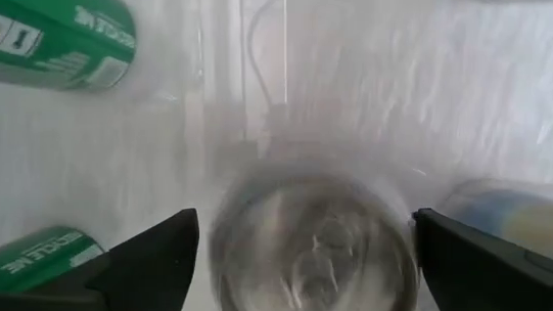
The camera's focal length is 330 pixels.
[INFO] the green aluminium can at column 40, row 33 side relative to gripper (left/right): Left
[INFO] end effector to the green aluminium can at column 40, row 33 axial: 45 mm
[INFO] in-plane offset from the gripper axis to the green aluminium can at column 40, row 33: 104 mm to the left, then 59 mm up
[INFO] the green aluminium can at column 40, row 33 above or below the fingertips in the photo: Above
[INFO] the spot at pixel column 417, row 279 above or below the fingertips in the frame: Below
